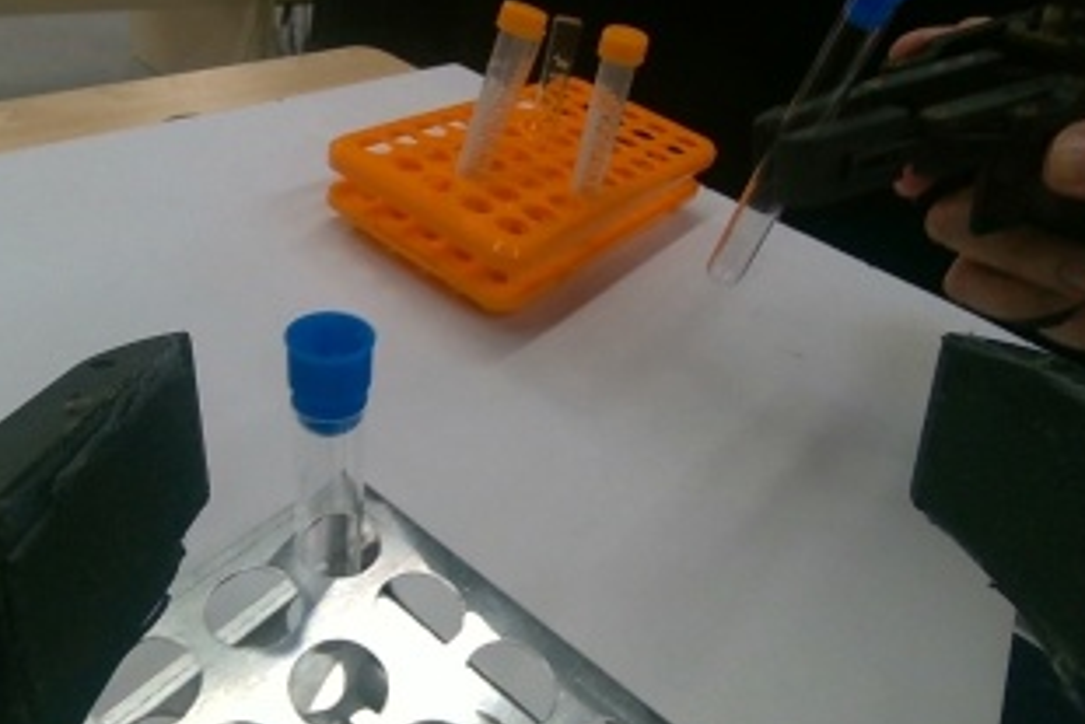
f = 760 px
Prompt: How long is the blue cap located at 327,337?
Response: 2.2 cm

